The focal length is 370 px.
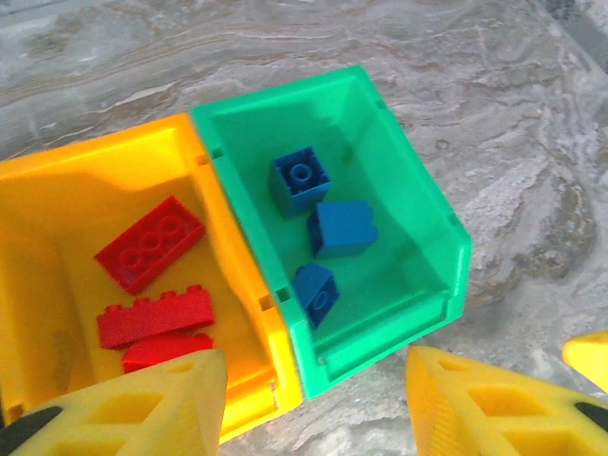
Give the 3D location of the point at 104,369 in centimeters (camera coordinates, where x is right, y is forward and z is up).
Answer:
(-12.8, 23.1, -8.8)

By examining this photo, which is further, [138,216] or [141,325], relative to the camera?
[138,216]

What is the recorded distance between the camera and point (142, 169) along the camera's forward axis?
23.3 centimetres

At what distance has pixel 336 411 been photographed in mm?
249

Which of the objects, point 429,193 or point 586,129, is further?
point 586,129

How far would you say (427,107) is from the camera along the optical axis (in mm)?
352

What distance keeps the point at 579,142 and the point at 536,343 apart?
214 millimetres

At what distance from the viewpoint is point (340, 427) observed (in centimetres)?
24.6

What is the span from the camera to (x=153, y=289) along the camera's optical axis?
0.252 meters

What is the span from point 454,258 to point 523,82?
27.0 cm

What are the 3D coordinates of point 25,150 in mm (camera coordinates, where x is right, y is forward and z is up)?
(-213, 277, 59)

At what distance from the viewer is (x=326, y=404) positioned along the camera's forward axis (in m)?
0.249

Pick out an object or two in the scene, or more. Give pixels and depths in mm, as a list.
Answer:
- orange-yellow plastic bin (57, 180): 205 mm

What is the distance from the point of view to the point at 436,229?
232 mm

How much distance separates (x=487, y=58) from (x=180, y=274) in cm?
37.3

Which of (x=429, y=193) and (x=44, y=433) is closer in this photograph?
(x=44, y=433)

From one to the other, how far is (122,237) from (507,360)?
29.0 cm

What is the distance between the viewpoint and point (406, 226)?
25.9 cm
